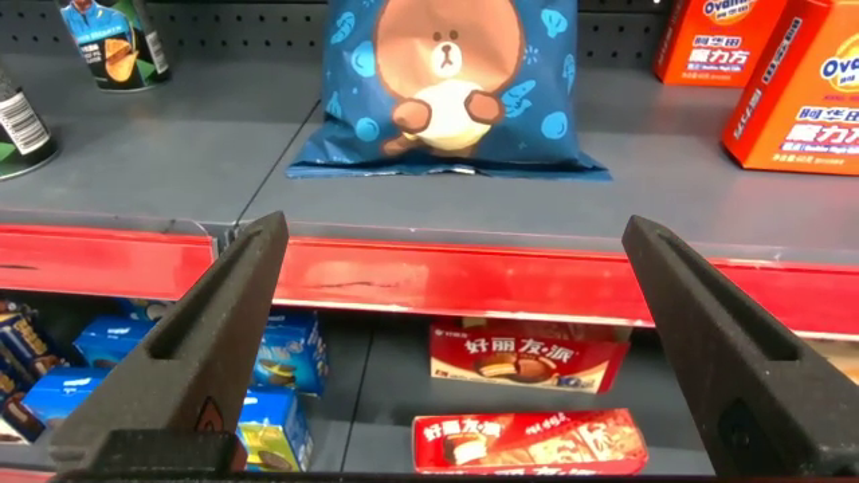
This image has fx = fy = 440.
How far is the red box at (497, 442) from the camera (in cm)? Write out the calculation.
Physical size ≈ 24.9 cm
Edges: (414, 442), (643, 442)
Size in the image = 643 - 414 = 229 px
Depth = focal length · physical size / size in the image = 440 · 24.9 / 229 = 47.8 cm
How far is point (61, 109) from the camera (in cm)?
38.7
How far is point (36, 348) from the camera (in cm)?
55.8
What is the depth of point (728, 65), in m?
0.420
